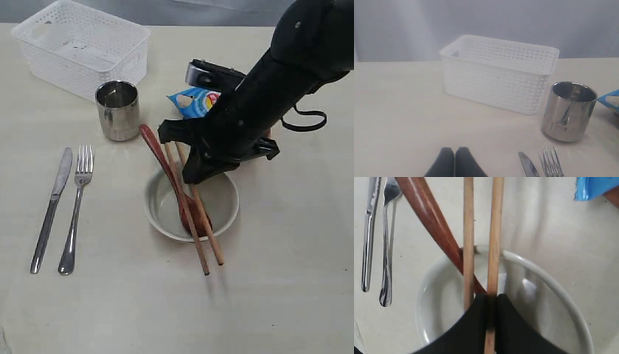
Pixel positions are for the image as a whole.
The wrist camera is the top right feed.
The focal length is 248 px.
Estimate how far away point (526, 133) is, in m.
0.434
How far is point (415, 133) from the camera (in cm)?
42.8
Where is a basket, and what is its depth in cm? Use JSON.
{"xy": [497, 69], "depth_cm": 44.4}
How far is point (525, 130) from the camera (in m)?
0.439
